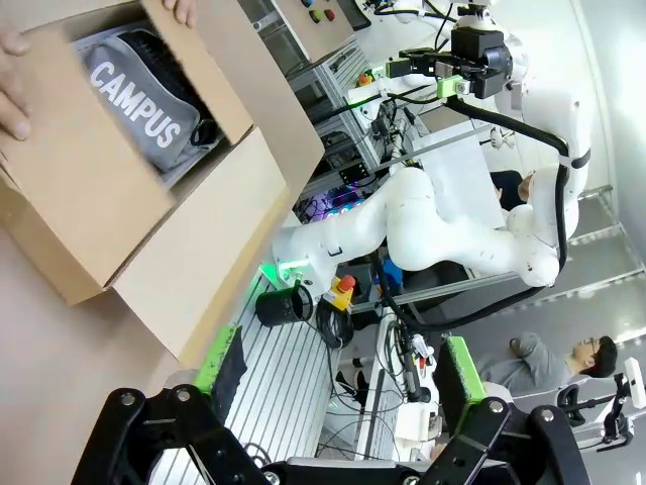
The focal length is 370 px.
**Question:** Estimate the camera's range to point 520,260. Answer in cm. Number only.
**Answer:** 68.2

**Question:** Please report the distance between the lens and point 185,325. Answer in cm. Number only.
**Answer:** 34.8

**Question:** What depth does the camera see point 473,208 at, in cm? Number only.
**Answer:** 185.3

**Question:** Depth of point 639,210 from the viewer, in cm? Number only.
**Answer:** 214.9

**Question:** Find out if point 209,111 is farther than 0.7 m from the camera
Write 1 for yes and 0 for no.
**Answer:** 0

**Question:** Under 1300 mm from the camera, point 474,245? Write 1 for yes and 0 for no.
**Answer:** 1

